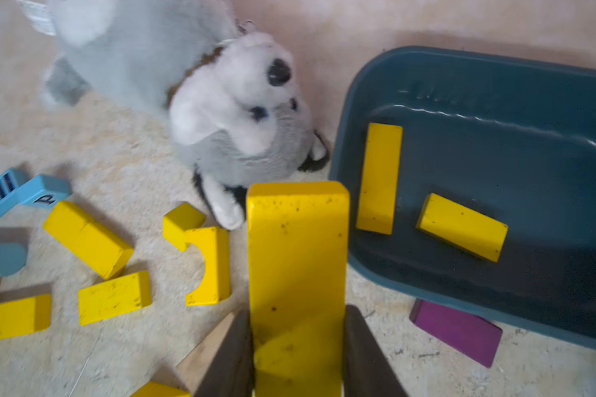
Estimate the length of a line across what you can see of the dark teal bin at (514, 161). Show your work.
Real size ≈ 16.7 cm
Edge pixels: (498, 320), (535, 61)
Size in the image = √((535 - 498)² + (320 - 61)²) = 262 px
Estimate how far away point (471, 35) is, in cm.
27.6
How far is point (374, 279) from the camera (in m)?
0.175
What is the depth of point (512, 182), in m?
0.234
